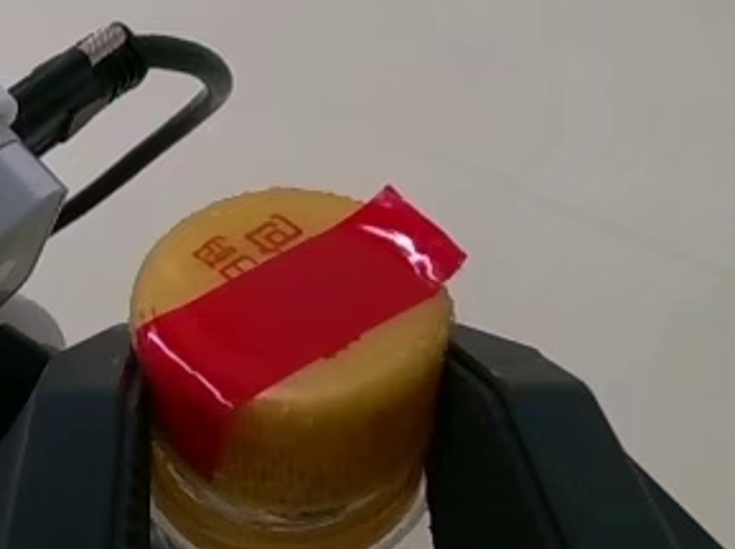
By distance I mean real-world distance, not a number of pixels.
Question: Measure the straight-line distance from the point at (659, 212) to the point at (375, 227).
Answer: About 0.303 metres.

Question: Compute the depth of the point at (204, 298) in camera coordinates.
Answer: About 0.087 metres.

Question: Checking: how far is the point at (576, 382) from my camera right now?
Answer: About 0.082 metres.

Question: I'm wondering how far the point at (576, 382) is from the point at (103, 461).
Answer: About 0.038 metres.

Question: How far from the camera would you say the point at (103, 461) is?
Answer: About 0.068 metres.

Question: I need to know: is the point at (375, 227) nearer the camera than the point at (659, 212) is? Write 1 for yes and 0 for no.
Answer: 1

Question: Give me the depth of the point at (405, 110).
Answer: About 0.428 metres.

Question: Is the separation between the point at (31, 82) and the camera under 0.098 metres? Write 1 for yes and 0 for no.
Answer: 0

